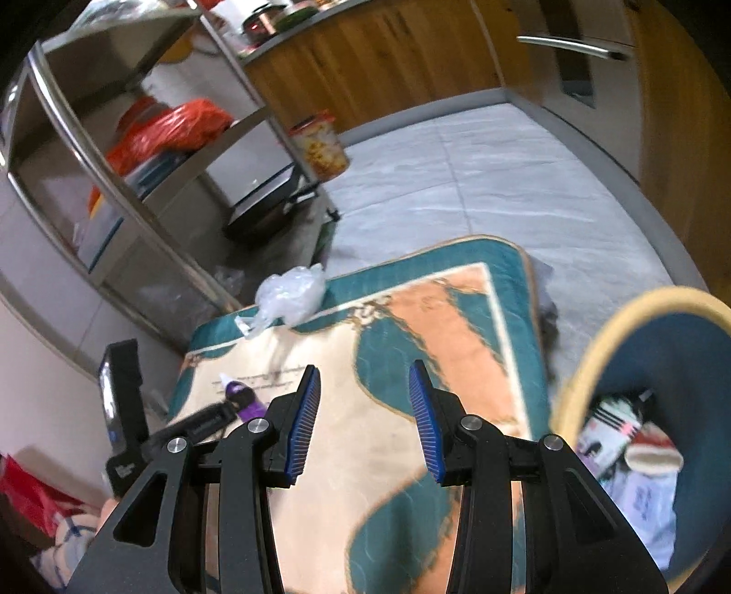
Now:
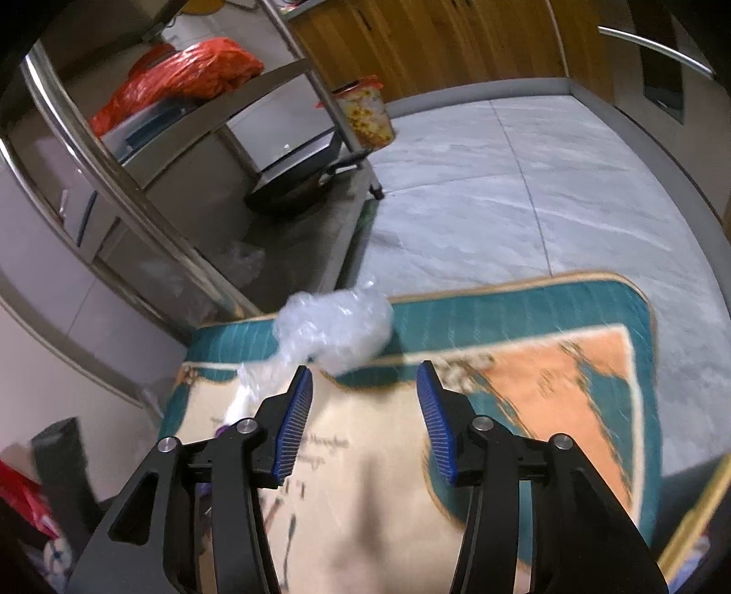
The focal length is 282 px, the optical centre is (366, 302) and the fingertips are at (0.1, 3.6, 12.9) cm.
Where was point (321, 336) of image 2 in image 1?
[285, 295]
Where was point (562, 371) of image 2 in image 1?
[435, 296]
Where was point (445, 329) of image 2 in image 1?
[361, 286]
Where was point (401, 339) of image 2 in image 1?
[336, 297]
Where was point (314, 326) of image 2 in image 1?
[280, 288]
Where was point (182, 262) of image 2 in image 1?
[187, 270]
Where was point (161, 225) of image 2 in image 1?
[171, 245]
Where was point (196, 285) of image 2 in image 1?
[197, 289]
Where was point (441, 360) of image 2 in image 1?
[359, 304]
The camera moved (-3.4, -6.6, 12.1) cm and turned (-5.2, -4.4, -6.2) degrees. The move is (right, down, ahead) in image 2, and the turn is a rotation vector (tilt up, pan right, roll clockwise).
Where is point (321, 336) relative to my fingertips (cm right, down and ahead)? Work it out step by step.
In image 1: (285, 295)
Lens distortion: small
Without the rotation = (285, 295) rotated by (5.2, 4.4, 6.2) degrees = (310, 262)
Shift in y = 262 - 336 = -74 px
Pixels from centre = 262 - 302 = -40 px
Depth = (focal length × move down - pixels from centre × move ahead) / shift = (282 × (-6.6) - (-40) × 12.1) / (-74) = (-1861.2 - (-484)) / (-74) = -1377.2 / (-74) = 18.6 cm
Right of the camera = (x - centre x) × depth / focal length = (321 - 366) × 18.6 / 282 = -3.0 cm
Down from the camera = (y - centre y) × depth / focal length = (336 - 302) × 18.6 / 282 = 2.2 cm
From the fingertips = (right, down, depth) - fingertips = (-3.0, 2.2, 18.6) - (0.1, 3.6, 12.9) = (-3.1, -1.4, 5.7) cm
Between the fingers? no
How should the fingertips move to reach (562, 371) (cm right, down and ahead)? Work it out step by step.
In image 1: (435, 296)
Lens distortion: too large to triangulate
Estimated depth ≈ 14.4 cm
Right of the camera ≈ 12.5 cm
Down from the camera ≈ 4.4 cm
From the fingertips = (right, down, depth) - fingertips = (12.5, 4.4, 14.4) - (0.1, 3.6, 12.9) = (12.4, 0.8, 1.5) cm
Between the fingers? no
